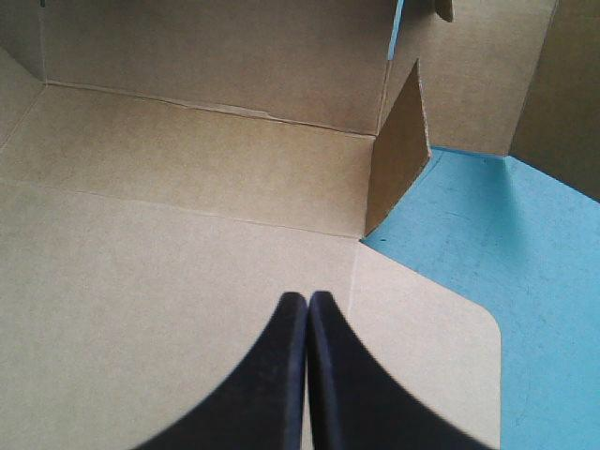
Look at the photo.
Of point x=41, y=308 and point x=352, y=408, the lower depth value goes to point x=352, y=408.
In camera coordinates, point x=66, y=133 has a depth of 363 millimetres.
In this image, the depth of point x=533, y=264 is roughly 328 millimetres.
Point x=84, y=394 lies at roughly 278 millimetres from the camera.
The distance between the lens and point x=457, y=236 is 336 millimetres.
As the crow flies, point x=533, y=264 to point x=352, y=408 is 302 millimetres.
